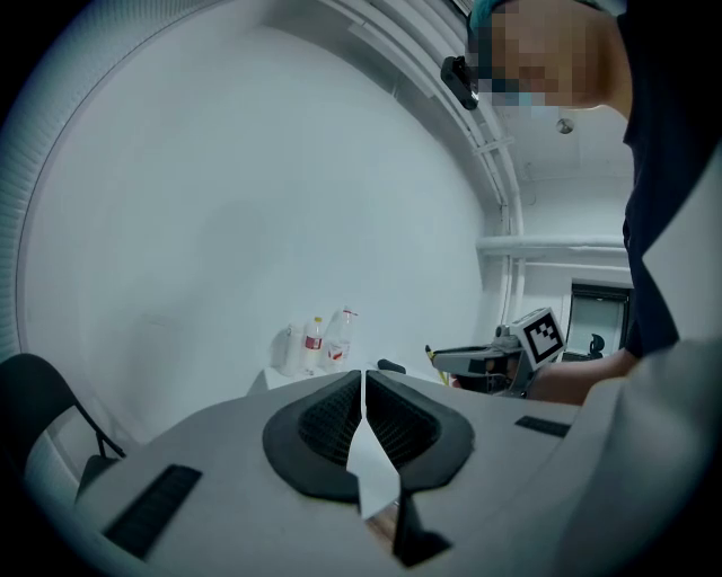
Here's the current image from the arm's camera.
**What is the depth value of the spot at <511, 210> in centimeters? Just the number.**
173.8

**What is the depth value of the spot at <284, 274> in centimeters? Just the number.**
62.7

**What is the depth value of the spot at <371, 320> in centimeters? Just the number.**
91.0

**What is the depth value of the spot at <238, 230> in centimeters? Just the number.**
51.0

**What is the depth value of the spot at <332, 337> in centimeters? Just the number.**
74.3

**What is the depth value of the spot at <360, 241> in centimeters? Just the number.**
82.5

